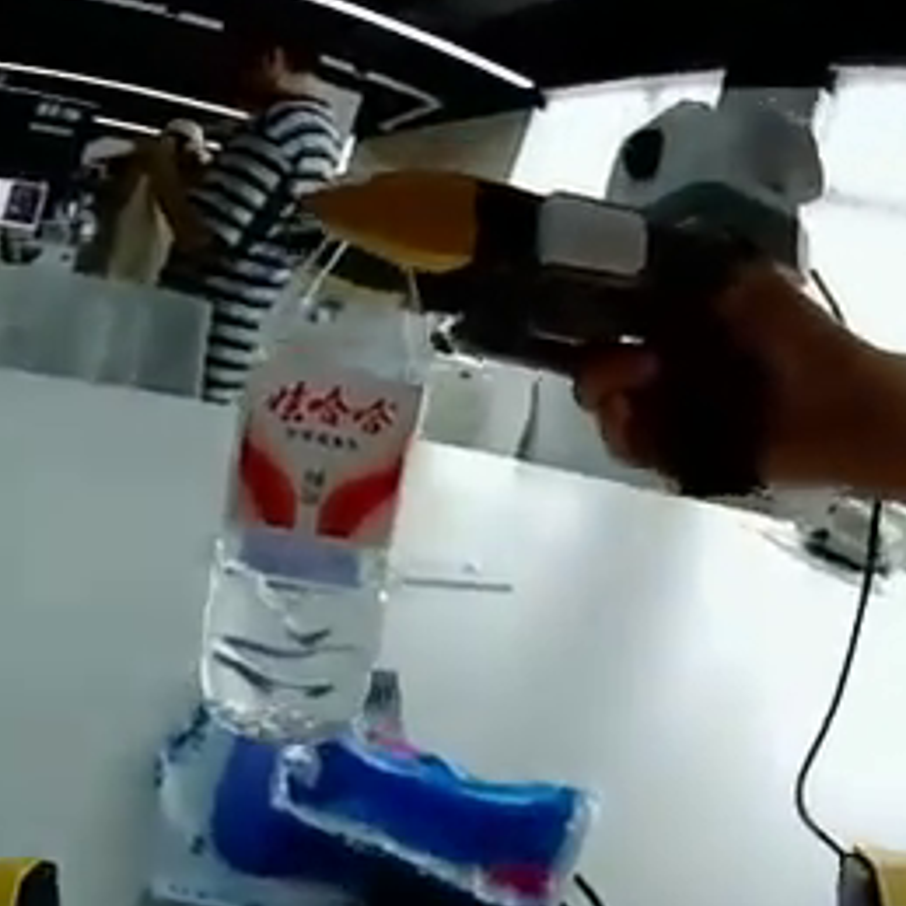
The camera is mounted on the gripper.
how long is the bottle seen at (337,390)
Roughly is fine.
13 cm

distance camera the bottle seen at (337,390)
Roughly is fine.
19 cm

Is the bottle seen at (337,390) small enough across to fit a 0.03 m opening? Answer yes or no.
No

